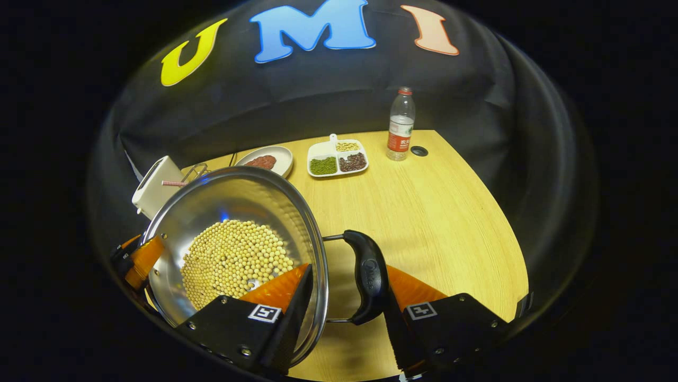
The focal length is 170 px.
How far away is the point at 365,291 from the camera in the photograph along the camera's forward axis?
0.094 m

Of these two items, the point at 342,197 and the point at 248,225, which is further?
the point at 342,197

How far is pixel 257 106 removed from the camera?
417mm

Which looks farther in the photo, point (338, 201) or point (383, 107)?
point (383, 107)

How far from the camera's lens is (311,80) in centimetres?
37.8

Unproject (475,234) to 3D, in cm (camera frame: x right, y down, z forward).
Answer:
(28.0, 9.3, 26.0)

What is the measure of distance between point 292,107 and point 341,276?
0.520 metres

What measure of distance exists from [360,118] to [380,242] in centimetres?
43.8

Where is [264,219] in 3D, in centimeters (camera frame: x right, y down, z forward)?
(-9.2, 3.4, 19.1)

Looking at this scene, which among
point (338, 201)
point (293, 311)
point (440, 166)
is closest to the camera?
point (293, 311)

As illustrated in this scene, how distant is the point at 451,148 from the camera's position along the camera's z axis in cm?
46.6

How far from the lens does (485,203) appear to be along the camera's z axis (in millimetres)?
306

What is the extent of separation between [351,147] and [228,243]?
1.358 feet

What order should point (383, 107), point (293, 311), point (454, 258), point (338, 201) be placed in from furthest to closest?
point (383, 107), point (338, 201), point (454, 258), point (293, 311)

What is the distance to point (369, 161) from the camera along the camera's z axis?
1.454 ft

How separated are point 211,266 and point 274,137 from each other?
1.651 feet

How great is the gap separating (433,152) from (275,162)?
0.480 metres

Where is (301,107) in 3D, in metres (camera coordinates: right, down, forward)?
(-0.121, -0.308, 0.449)

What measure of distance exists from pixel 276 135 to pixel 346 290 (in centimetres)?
55.0

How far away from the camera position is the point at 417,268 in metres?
0.240

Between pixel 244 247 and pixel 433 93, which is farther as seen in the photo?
pixel 433 93

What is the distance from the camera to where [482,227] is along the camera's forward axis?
0.872 ft

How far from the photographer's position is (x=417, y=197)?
34.5cm
